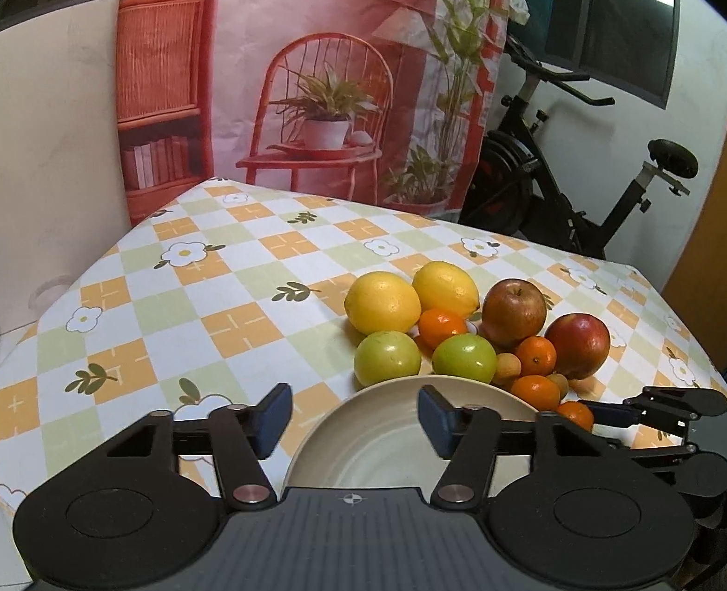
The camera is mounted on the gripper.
Quick one: depth of point (x=374, y=409)?
A: 36.8cm
B: 21.4cm
B

Find the depth of point (x=353, y=565).
A: 13.0cm
B: 3.9cm
C: 2.2cm
D: 7.2cm
B

is point (x=435, y=333) behind point (x=315, y=48) depth-wise
A: Yes
B: No
B

does point (x=402, y=239) sit closer to the lens than point (x=280, y=167) does
A: No
B: Yes
B

Estimate, in the real 3D scene, the distance from point (x=402, y=239) to point (x=353, y=565).
A: 43.8cm
B: 94.5cm
A

